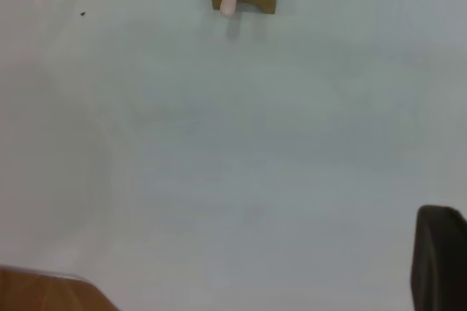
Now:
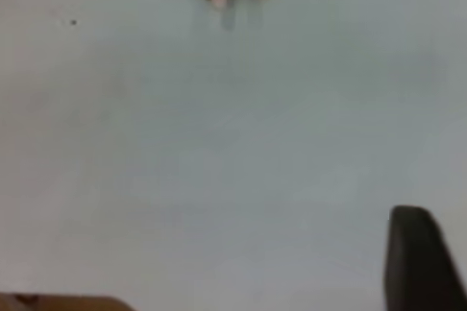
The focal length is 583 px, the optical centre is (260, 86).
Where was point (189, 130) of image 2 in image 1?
[183, 127]
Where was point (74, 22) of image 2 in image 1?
[83, 14]
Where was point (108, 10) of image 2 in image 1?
[118, 7]
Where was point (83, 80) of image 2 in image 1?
[84, 68]
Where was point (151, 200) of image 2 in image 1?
[136, 190]
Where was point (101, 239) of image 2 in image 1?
[80, 223]
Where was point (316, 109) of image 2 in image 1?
[309, 122]
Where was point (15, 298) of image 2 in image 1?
out of view
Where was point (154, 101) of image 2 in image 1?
[151, 96]
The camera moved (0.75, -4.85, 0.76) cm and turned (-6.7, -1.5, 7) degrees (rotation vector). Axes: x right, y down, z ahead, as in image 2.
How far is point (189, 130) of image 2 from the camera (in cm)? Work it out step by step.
Same point in image 1: (183, 127)
Lens distortion: small
With the camera's turn undone = (183, 127) rotated by (6.7, 1.5, -7) degrees = (200, 67)
Shift in y = 67 − 130 = -63 px
Pixels from centre = 67 − 86 = -19 px
Depth = (focal length × move down − pixels from centre × move ahead) ÷ shift = (583 × (-4.85) − (-19) × 0.76) ÷ (-63) = (-2827.55 − (-14.44)) ÷ (-63) = -2813.11 ÷ (-63) = 44.7 cm
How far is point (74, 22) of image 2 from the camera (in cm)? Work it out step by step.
Same point in image 1: (83, 14)
Lens distortion: small
With the camera's turn undone = (83, 14) rotated by (6.7, 1.5, -7) degrees = (85, -34)
Shift in y = -34 − 22 = -56 px
Pixels from centre = -34 − 86 = -120 px
Depth = (focal length × move down − pixels from centre × move ahead) ÷ shift = (583 × (-4.85) − (-120) × 0.76) ÷ (-56) = (-2827.55 − (-91.2)) ÷ (-56) = -2736.35 ÷ (-56) = 48.9 cm
